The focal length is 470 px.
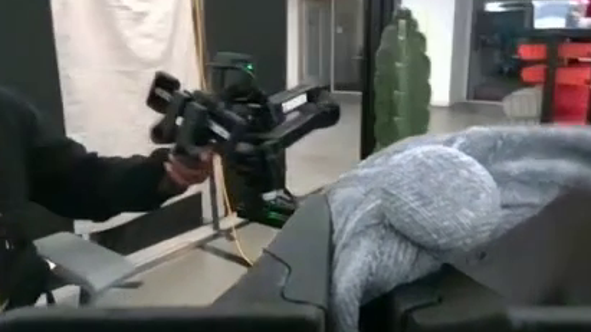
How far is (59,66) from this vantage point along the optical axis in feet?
6.483

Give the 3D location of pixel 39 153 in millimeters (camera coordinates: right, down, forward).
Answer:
(-413, -21, 738)

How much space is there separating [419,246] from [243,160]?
78.6 cm

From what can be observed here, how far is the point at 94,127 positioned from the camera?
2.169m

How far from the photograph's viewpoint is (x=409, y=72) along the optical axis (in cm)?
55.6

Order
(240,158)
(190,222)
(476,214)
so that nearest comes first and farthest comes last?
(476,214), (240,158), (190,222)

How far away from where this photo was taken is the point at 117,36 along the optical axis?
7.121 ft

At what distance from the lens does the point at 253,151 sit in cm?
84.2

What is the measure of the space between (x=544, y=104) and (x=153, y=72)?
81.09 inches

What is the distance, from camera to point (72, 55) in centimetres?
201.3

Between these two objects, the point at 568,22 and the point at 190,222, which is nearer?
the point at 568,22

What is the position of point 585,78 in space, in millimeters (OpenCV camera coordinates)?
(1437, -436, 2300)

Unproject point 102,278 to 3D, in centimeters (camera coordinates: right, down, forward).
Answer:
(-33.7, 19.5, 81.6)

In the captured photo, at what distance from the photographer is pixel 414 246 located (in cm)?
7.5

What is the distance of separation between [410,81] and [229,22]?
234.5 centimetres

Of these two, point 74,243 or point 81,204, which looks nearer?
point 81,204

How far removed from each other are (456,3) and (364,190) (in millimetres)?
5708

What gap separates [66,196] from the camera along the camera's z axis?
2.550 ft

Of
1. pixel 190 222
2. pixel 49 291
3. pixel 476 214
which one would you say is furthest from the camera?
pixel 190 222

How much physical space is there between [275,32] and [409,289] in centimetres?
310.5

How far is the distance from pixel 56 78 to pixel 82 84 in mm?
155

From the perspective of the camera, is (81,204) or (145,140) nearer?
(81,204)

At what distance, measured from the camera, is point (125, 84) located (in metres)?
2.266
